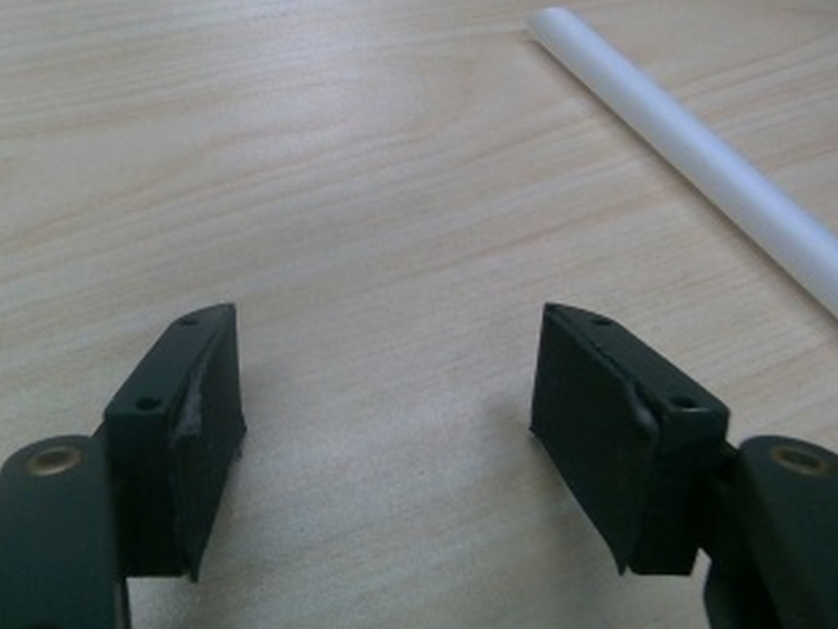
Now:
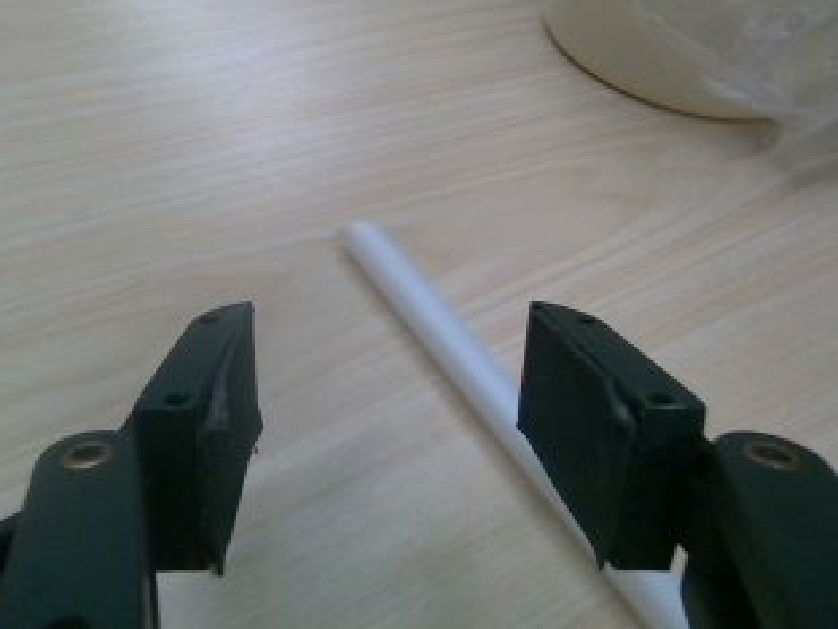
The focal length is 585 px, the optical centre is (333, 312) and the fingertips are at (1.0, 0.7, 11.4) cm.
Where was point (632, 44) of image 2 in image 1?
out of view
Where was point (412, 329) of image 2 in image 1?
[612, 110]
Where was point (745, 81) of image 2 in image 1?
out of view
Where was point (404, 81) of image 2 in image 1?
out of view
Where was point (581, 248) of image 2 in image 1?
[776, 54]
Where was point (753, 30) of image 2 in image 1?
out of view
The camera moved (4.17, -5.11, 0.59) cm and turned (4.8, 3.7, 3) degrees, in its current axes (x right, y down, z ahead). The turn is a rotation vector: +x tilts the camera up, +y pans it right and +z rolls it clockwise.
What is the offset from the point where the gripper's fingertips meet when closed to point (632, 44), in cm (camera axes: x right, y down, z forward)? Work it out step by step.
Match in image 1: out of view, so can't triangulate
Depth by eye: about 23.2 cm
Right of the camera: about 12.0 cm
Down from the camera: about -10.7 cm
From the fingertips = (right, down, depth) - fingertips = (12.0, -10.7, 23.2) - (1.0, 0.7, 11.4) = (11.0, -11.4, 11.8) cm
Would closing now pinch that exact spot? no
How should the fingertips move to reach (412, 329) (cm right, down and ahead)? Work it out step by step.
Match in image 1: (612, 110)
Lens distortion: small
With the camera's turn undone = (612, 110) rotated by (-4.8, -3.7, -3) degrees = (552, 156)
Parallax in y = 156 - 329 = -173 px
Pixels from centre = 156 - 312 = -156 px
Depth = (focal length * move down - pixels from centre * move ahead) / parallax = (585 * (-5.11) - (-156) * 0.59) / (-173) = (-2989.35 - (-92.04)) / (-173) = -2897.31 / (-173) = 16.7 cm
Right of the camera = (x - centre x) * depth / focal length = (412 - 333) * 16.7 / 585 = 2.3 cm
Down from the camera = (y - centre y) * depth / focal length = (329 - 312) * 16.7 / 585 = 0.5 cm
From the fingertips = (right, down, depth) - fingertips = (2.3, 0.5, 16.7) - (1.0, 0.7, 11.4) = (1.3, -0.2, 5.3) cm
Would closing now pinch that exact spot? no
